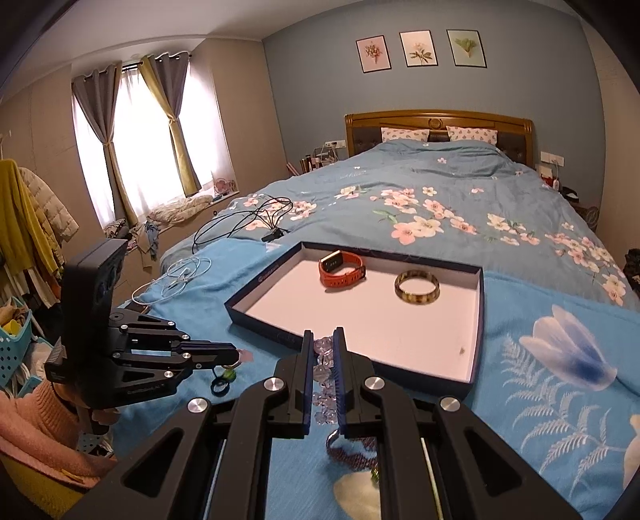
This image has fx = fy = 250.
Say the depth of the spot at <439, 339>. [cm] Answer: 23.8cm
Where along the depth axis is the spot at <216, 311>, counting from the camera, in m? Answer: 0.343m
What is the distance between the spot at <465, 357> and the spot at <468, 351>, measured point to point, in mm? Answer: 9mm
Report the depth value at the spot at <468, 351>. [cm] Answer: 21.5cm
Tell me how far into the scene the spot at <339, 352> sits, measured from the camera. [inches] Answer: 3.8in
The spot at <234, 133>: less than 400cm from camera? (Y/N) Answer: Y
